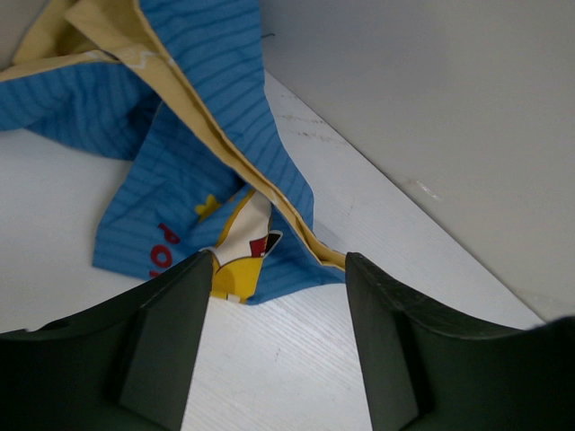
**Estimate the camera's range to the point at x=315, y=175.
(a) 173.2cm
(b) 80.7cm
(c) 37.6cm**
(c) 37.6cm

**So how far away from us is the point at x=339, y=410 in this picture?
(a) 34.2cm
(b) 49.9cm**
(a) 34.2cm

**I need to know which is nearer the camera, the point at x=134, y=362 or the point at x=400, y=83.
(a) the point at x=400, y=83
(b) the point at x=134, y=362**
(b) the point at x=134, y=362

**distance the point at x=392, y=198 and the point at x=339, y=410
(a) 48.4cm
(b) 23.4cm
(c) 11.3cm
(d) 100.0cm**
(b) 23.4cm

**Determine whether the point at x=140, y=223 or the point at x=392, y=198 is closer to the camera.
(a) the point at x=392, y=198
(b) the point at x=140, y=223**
(b) the point at x=140, y=223

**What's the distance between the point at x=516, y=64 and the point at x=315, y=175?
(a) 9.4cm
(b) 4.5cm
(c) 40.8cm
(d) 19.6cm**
(d) 19.6cm

